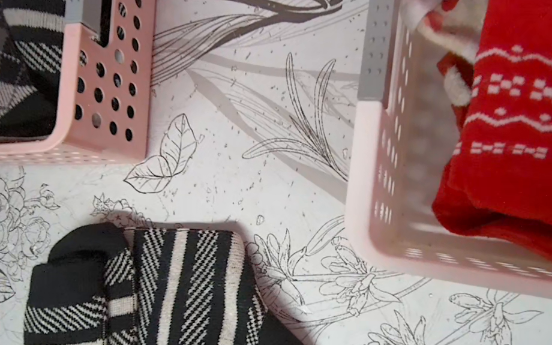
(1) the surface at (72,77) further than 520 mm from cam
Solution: No.
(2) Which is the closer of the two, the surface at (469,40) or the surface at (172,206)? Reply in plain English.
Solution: The closer one is the surface at (469,40).
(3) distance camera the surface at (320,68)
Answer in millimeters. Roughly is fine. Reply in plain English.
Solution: It's roughly 274 mm from the lens.
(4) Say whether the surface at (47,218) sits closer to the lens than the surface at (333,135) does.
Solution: No.
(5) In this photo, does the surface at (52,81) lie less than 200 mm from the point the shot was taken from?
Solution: No.
